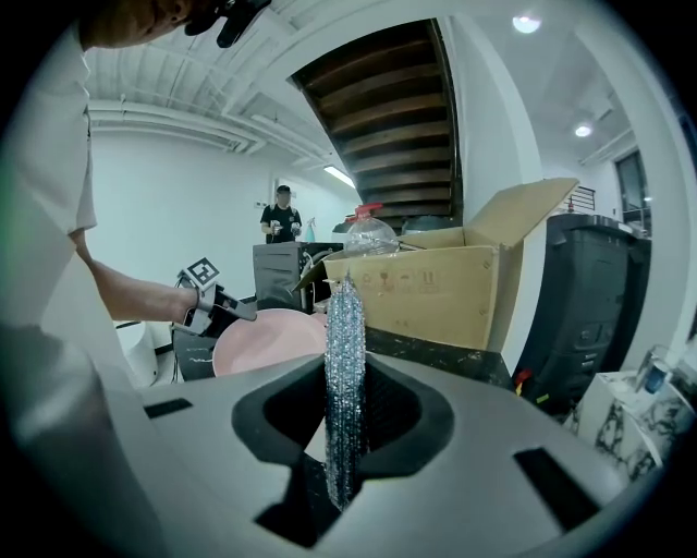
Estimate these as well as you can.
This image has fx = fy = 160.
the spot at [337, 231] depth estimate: 1.61 meters
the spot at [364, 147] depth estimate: 1.56 meters
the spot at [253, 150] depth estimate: 1.84 meters
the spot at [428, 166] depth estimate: 1.56 meters
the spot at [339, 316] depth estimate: 0.09 meters
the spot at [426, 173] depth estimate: 1.66 meters
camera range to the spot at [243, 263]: 2.19 meters
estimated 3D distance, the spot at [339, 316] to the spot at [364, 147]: 2.07 meters
